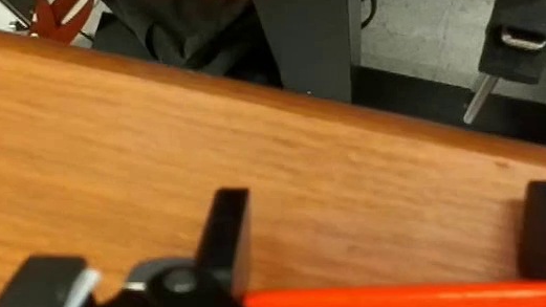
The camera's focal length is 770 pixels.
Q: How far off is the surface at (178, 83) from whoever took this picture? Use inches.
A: The camera is 7.8 in from the surface at (178, 83).
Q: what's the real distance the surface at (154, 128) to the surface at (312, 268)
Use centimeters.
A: About 5.3 cm.
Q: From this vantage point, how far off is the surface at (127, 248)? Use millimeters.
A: Estimated at 191 mm.
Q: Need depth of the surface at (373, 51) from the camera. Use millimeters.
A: 984 mm, roughly.
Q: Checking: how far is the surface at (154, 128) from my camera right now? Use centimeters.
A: Maybe 19.6 cm.
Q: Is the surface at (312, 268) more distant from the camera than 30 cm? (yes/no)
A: no
